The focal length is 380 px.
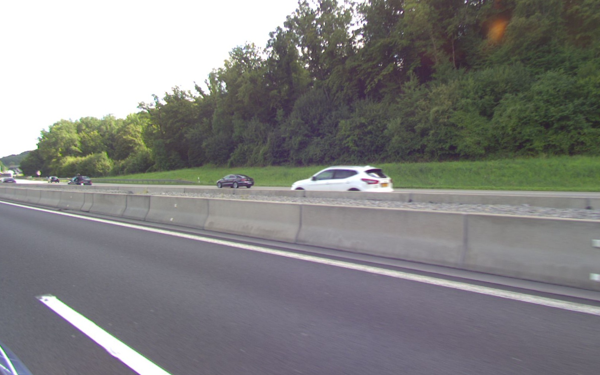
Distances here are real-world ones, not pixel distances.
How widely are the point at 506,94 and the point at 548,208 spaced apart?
37.4m

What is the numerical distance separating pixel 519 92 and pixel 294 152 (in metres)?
30.7

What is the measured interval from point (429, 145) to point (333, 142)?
48.8ft

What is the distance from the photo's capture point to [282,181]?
4743 centimetres

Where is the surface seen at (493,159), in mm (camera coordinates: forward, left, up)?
(38901, -20197, 2881)

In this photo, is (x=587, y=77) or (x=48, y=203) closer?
(x=48, y=203)

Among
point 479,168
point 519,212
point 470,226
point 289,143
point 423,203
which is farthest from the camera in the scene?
point 289,143

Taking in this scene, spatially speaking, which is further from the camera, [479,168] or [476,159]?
[476,159]

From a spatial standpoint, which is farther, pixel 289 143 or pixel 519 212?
pixel 289 143

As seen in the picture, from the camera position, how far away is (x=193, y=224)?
10851 mm

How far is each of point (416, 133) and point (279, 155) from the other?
2324cm

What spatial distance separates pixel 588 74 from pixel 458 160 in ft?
45.8

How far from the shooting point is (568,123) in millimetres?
34218

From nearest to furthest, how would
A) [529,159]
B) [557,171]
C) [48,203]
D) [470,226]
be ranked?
[470,226] → [48,203] → [557,171] → [529,159]

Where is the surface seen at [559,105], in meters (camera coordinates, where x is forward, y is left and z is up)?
(35.80, -25.13, 7.73)

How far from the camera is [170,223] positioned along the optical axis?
11.7 meters

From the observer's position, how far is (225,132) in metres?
78.6

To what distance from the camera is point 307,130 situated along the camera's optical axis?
56.3 meters

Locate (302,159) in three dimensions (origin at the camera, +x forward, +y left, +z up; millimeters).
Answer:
(55977, -442, 4092)

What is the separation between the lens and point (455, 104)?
41344mm

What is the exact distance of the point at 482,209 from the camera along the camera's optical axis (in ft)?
23.2

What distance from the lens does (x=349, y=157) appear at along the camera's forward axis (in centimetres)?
5185

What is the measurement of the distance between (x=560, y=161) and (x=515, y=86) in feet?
39.2
